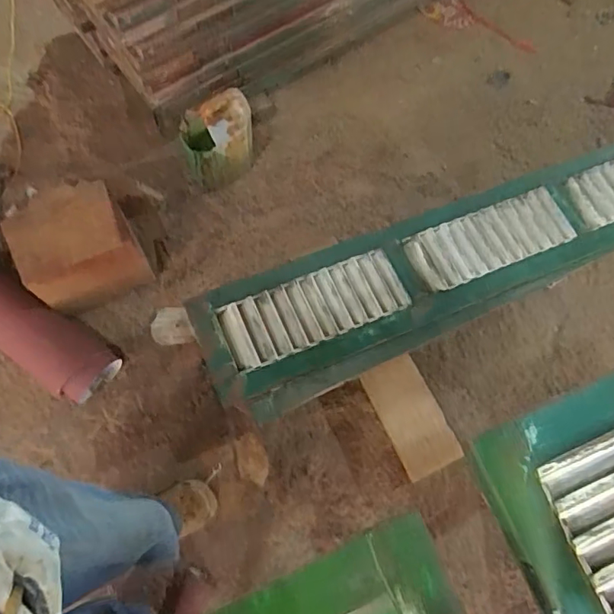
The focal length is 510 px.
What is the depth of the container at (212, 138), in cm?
142.1
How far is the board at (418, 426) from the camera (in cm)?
133.2
